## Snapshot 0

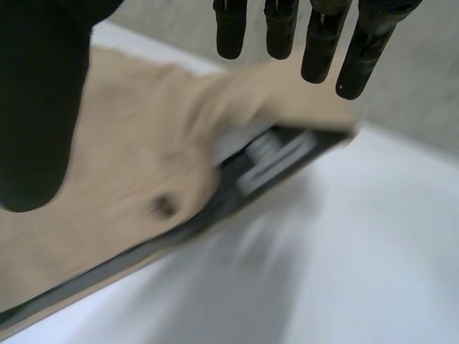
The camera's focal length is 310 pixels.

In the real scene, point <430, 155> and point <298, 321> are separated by 0.531 m, point to point.
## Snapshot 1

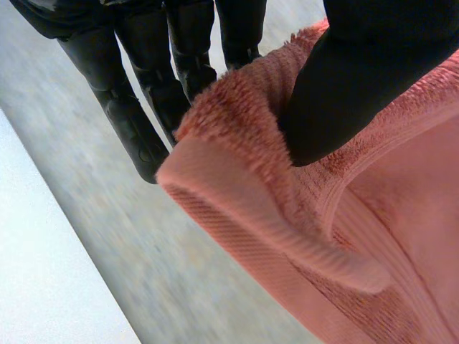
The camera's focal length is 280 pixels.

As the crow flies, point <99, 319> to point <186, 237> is 0.221 m.
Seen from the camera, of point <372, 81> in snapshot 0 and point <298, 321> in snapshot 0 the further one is point <372, 81> in snapshot 0.
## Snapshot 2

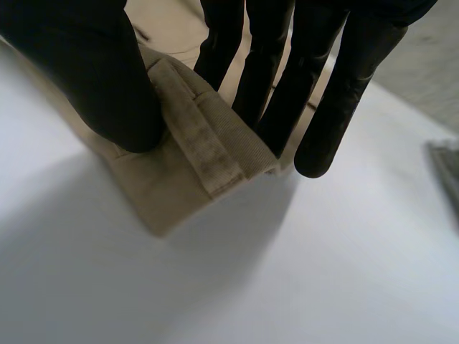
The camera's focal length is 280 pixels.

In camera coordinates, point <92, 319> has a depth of 0.084 m.
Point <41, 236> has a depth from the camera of 0.094 m.
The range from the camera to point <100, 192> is 0.115 m.
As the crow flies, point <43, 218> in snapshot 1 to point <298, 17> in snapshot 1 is 0.717 m.
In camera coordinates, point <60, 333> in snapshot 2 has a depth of 0.078 m.
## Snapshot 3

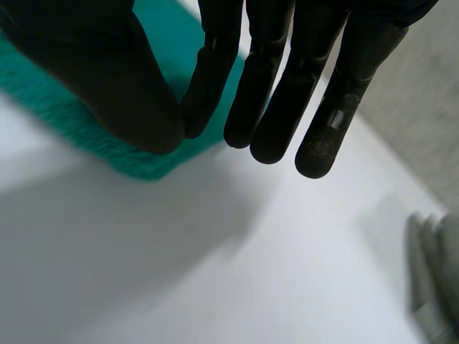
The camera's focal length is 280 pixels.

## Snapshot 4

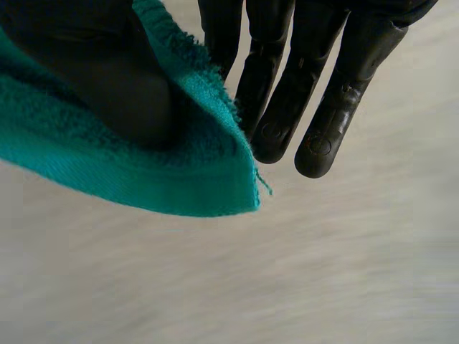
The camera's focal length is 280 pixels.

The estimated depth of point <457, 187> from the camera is 0.705 m.
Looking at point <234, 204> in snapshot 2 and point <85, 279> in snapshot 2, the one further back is point <234, 204> in snapshot 2.
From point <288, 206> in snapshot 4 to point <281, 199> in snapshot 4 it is 0.024 m.
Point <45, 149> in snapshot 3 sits 0.123 m from the camera.
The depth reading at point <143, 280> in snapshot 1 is 0.555 m.
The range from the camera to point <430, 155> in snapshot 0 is 0.606 m.
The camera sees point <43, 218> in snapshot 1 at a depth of 0.605 m.
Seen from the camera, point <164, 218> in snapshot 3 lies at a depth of 0.140 m.
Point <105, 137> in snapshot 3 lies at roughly 0.142 m from the camera.
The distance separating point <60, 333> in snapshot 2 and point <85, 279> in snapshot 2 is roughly 0.016 m.
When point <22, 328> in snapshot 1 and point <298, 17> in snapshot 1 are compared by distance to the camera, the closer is point <22, 328> in snapshot 1.
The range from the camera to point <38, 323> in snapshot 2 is 0.078 m.
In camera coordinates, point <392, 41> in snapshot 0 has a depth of 0.574 m.
